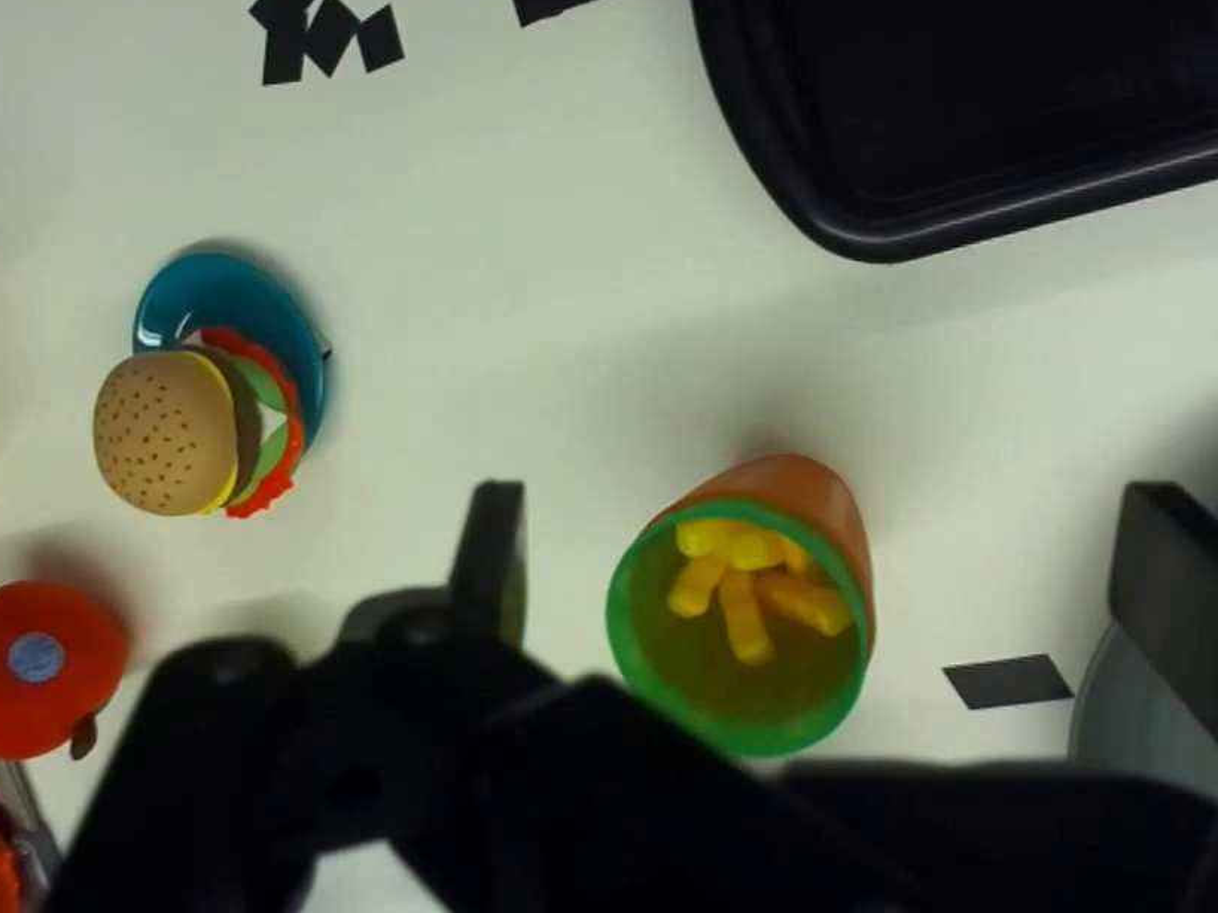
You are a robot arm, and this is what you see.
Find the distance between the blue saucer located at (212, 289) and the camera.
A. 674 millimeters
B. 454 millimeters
B
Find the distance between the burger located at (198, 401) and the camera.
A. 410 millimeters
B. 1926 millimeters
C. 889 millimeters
A
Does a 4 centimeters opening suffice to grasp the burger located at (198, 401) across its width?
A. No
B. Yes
A
